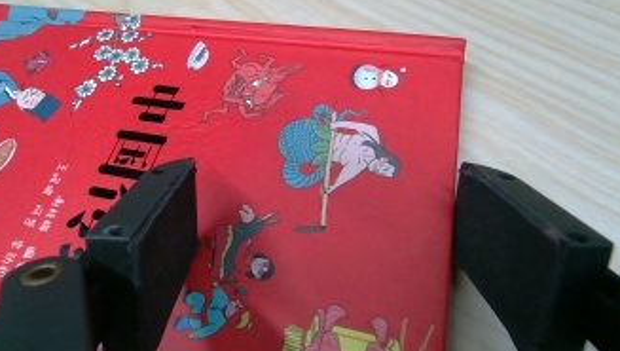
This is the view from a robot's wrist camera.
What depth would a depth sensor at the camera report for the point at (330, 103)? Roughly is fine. Approximately 11 centimetres.
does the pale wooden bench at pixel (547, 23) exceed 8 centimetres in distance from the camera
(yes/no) Yes.
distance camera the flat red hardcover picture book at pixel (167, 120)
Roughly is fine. 11 centimetres or so.
